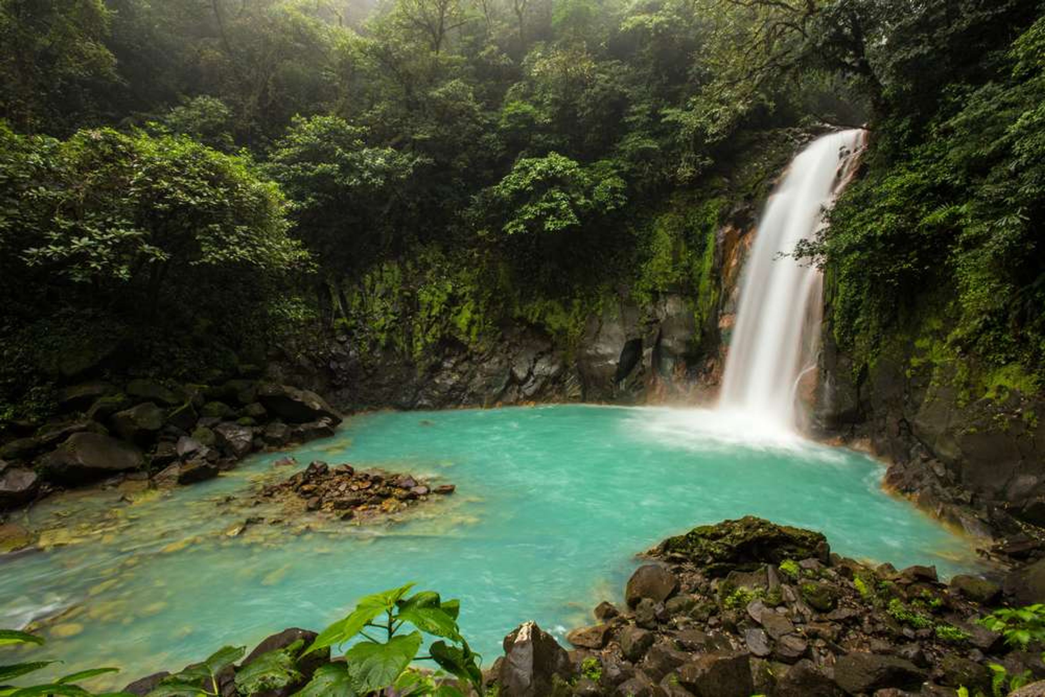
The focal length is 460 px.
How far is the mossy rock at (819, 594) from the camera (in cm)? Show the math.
Edge pixels: (801, 596), (838, 596)
True size ≈ 32.8 cm
Apparent size = 838 - 801 = 37 px
Depth = focal length · true size / apparent size = 460 · 32.8 / 37 = 407.8 cm
